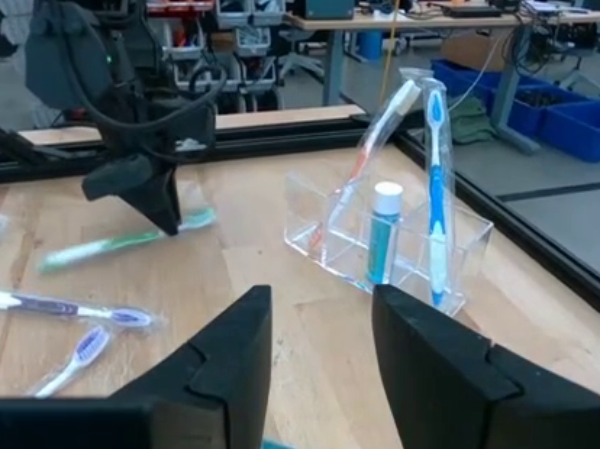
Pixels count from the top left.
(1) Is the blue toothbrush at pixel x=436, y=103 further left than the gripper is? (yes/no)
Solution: no
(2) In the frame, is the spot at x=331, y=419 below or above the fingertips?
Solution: below
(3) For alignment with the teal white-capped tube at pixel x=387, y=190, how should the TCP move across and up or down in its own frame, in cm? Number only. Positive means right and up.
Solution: (8.1, -5.6)
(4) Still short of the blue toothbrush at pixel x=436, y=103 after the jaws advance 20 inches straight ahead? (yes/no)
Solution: no
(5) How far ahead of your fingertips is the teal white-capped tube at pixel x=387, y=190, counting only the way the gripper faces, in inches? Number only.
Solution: 10.9
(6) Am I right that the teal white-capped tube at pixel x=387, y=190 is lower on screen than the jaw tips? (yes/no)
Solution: no
